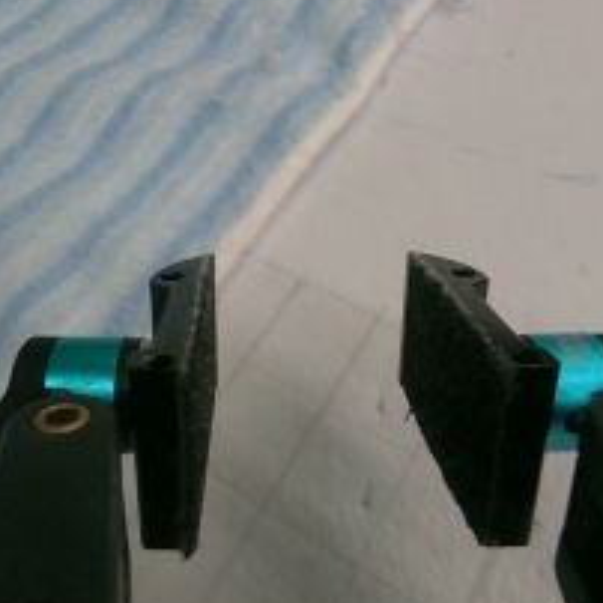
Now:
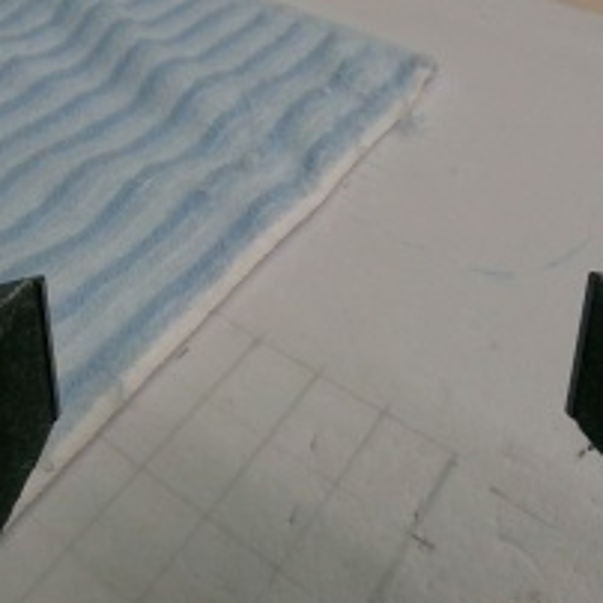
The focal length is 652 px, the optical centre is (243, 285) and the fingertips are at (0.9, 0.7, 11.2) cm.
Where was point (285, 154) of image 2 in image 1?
[312, 48]
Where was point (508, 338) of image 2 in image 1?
[599, 257]
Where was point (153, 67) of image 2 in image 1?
out of view
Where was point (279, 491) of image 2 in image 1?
[346, 468]
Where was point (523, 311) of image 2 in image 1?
out of view
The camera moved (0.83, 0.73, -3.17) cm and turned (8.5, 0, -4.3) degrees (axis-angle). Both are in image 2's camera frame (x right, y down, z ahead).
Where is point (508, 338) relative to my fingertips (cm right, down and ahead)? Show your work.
In image 1: (599, 257)
Lens distortion: small
Corrected for the turn = (599, 257) rotated by (-8.5, 0, 4.3) degrees = (599, 381)
Shift in x = 599 - 508 = 91 px
Pixels from centre = 599 - 243 = 356 px
Depth = (focal length · move right - pixels from centre · move ahead) / shift = (652 · 0.83 - 356 · (-3.17)) / 91 = (541.16 - (-1128.52)) / 91 = 1669.68 / 91 = 18.3 cm
Right of the camera = (x - centre x) · depth / focal length = (508 - 243) · 18.3 / 652 = 7.4 cm
Down from the camera = (y - centre y) · depth / focal length = (338 - 285) · 18.3 / 652 = 1.5 cm
From the fingertips = (right, down, depth) - fingertips = (7.4, 1.5, 18.3) - (0.9, 0.7, 11.2) = (6.5, 0.8, 7.1) cm
Between the fingers? no
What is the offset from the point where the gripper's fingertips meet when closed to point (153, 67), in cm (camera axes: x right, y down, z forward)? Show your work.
In image 1: out of view, so can't triangulate
Depth by eye ≈ 27.2 cm
Right of the camera = (x - centre x) · depth / focal length = (153 - 243) · 27.2 / 652 = -3.8 cm
Down from the camera = (y - centre y) · depth / focal length = (67 - 285) · 27.2 / 652 = -9.1 cm
From the fingertips = (right, down, depth) - fingertips = (-3.8, -9.1, 27.2) - (0.9, 0.7, 11.2) = (-4.7, -9.8, 16.0) cm
Between the fingers? no
